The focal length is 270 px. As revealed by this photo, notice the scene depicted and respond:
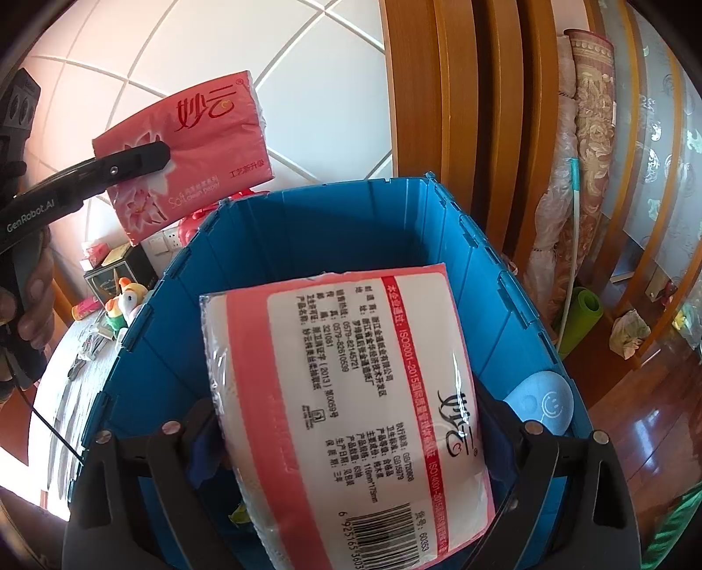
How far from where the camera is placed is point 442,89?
0.467 metres

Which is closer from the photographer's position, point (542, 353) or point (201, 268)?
point (542, 353)

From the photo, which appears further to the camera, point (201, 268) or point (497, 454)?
point (201, 268)

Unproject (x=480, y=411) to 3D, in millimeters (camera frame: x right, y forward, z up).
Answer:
(47, 82, -41)

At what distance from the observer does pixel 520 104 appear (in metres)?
0.449

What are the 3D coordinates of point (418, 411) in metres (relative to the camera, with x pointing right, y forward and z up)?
(0.021, 0.078, -0.036)

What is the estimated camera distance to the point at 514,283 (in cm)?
20.9

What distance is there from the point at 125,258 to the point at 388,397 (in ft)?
3.190

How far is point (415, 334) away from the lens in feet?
0.276

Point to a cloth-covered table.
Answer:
(66, 386)

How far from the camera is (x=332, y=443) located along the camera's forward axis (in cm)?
7.2

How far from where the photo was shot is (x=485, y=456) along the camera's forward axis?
3.00 inches

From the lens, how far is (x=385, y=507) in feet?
0.221

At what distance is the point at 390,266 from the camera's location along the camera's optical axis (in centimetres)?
57.0

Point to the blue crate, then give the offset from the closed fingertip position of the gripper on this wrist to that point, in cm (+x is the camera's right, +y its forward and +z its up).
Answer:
(329, 228), offset (-4.1, 38.5, 17.3)

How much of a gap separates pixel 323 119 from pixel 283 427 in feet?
2.451

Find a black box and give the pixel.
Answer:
(110, 270)

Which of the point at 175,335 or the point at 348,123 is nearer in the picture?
the point at 175,335

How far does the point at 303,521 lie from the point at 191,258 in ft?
1.214

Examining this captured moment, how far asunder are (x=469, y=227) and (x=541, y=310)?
91.9cm
